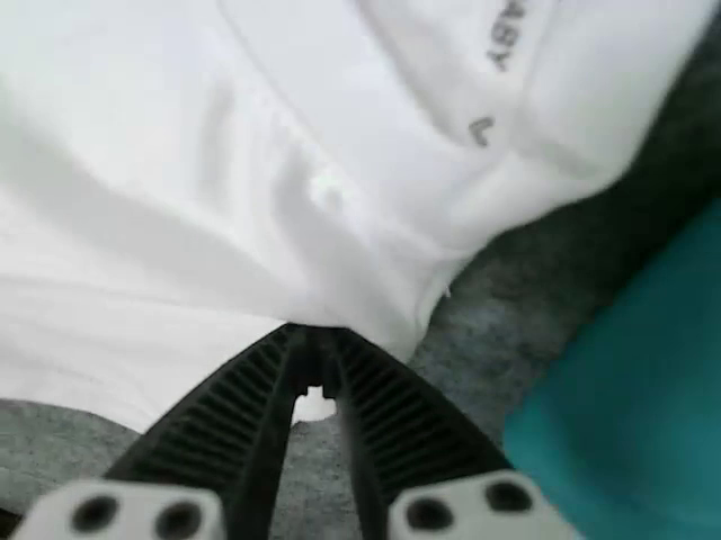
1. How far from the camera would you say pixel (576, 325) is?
0.126 m
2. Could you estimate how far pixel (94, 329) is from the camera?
0.149 m
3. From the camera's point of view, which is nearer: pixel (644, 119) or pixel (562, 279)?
pixel (644, 119)
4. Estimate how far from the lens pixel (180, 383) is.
0.156 m
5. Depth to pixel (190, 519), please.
0.074 m
